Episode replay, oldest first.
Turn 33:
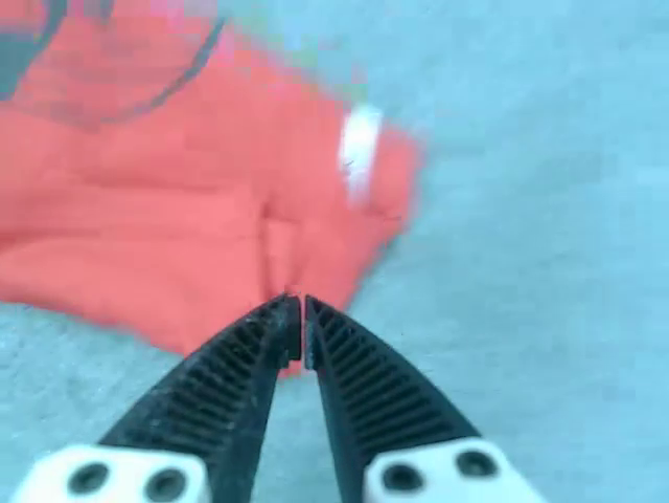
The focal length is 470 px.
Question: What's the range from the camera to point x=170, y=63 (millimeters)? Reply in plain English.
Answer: 203 mm from the camera.

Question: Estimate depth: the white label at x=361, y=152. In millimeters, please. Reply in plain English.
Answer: The camera is 231 mm from the white label at x=361, y=152.

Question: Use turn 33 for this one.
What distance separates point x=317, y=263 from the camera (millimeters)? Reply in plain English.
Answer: It's about 232 mm away.

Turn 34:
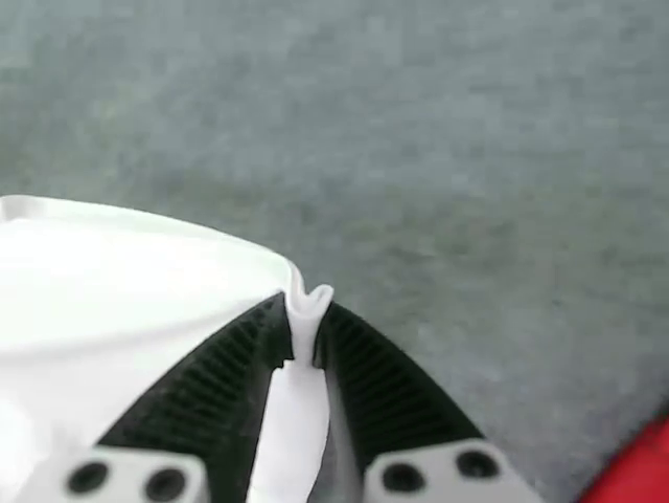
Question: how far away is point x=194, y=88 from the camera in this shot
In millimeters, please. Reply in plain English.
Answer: Its depth is about 154 mm.

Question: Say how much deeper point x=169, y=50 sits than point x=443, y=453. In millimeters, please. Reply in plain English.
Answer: Around 73 mm deeper.

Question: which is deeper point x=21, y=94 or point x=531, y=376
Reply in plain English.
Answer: Point x=531, y=376, I'd say.

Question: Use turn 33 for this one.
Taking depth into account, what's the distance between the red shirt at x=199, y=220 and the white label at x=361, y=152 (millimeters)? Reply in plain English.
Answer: That's roughly 83 mm.

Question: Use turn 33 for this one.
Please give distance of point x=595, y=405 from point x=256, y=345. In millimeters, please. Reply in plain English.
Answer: I get 264 mm.

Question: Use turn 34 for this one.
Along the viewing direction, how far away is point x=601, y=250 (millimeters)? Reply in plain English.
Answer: It's roughly 174 mm from the lens.

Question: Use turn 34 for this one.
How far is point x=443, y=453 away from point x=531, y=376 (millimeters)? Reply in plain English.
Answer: That's roughly 132 mm.

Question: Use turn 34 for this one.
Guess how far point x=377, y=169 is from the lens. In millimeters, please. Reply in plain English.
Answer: It's roughly 163 mm from the lens.

